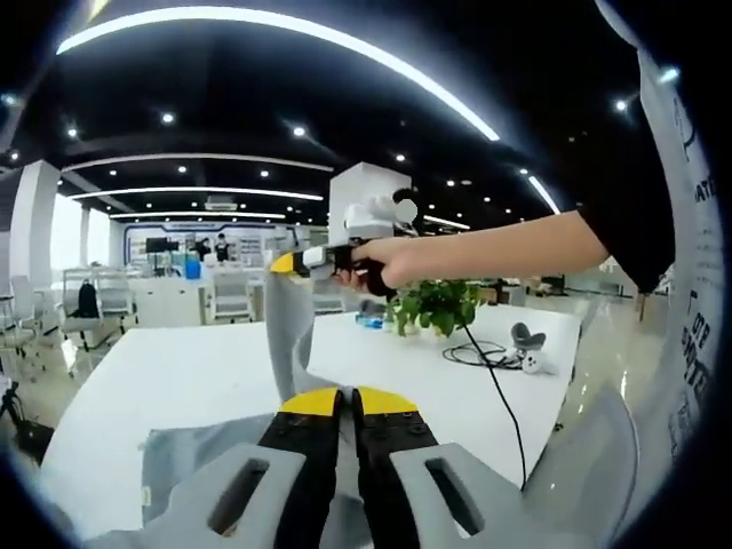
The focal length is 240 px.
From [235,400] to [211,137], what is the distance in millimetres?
3805

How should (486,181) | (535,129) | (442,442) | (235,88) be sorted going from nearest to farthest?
(442,442) → (235,88) → (535,129) → (486,181)

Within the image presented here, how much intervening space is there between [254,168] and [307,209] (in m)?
2.01

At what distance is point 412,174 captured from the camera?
4.31m

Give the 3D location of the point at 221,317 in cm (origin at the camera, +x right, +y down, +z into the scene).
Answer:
(-156.8, 44.4, 243.1)

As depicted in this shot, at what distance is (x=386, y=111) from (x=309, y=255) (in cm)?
320.1

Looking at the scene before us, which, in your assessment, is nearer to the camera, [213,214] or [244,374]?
[244,374]

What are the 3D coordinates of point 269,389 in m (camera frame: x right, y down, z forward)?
(-0.223, 0.277, 0.533)

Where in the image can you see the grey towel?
(286,343)

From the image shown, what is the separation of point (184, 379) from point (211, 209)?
6.06 metres

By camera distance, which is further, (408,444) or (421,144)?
(421,144)

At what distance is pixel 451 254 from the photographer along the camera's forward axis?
10.01 inches

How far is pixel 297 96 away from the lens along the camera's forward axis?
2273 millimetres

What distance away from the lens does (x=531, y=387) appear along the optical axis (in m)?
0.50

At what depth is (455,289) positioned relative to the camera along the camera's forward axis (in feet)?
2.75

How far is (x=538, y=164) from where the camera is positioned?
307.3 cm

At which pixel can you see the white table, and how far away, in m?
(172,378), 0.479 m

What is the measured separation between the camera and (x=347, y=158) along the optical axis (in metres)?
3.84

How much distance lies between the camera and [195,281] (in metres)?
2.59
